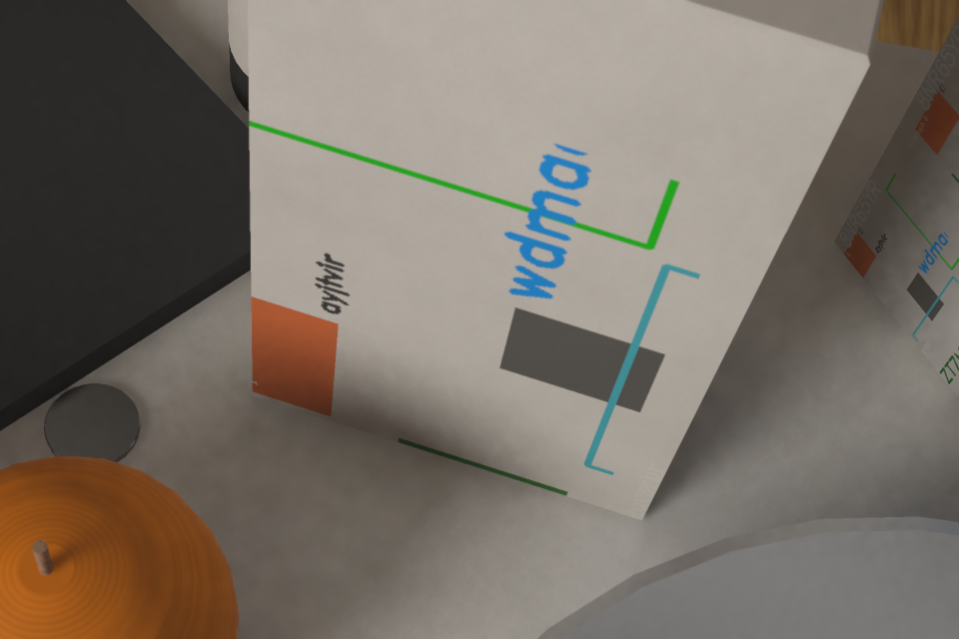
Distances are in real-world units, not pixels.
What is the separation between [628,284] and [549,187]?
1.11 inches

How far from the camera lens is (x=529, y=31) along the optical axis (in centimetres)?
24.6

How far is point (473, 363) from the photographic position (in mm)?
334

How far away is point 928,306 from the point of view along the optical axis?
393mm

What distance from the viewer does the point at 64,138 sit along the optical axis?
0.397 meters

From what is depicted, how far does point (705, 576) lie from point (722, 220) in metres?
0.085

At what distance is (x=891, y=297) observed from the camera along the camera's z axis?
0.405 m

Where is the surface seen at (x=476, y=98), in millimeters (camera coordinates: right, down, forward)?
(-1, -36, 263)

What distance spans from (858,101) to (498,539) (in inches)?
6.66

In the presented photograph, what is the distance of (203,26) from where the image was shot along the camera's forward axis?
0.431m

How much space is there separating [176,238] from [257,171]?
0.094m

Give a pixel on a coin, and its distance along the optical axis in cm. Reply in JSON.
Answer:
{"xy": [92, 423], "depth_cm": 36.6}

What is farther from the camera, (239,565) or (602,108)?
(239,565)

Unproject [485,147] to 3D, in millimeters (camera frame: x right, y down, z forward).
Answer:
(1, -29, 273)

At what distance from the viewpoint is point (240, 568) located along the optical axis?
1.163ft

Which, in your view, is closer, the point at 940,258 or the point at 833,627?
the point at 833,627

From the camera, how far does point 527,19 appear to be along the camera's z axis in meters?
0.244

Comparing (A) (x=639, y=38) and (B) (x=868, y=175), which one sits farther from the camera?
(B) (x=868, y=175)
